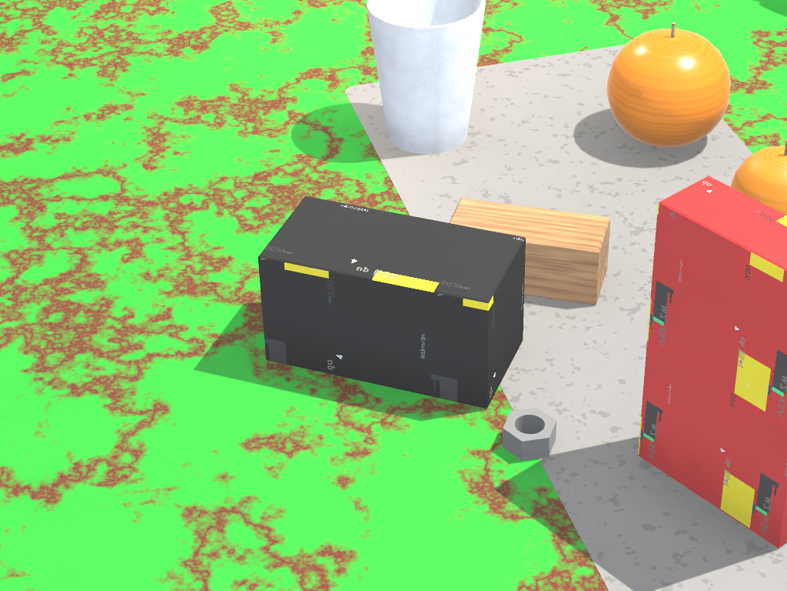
Straight-line distance, the block at pixel (x=551, y=246) to the surface at (x=244, y=43)? -> About 40.2 centimetres.
Please report the distance between the lens and the nut at pixel (x=529, y=434). -> About 91.8 centimetres.
For this image, determine the depth of the box at pixel (x=393, y=299). -> About 93.7 centimetres.
For this image, determine the depth of the cup at pixel (x=426, y=69). -> About 113.6 centimetres.
Is the surface at (x=448, y=39) set back farther from the camera than the surface at (x=244, y=43)? -> No.
How far off is the block at pixel (x=551, y=246) from whoever took this picture? -> About 101.9 centimetres.
Is the surface at (x=692, y=317) more distant from the camera than 120 centimetres? -> No.
At what distance from the camera does the surface at (x=209, y=371) appear? -> About 99.1 centimetres.
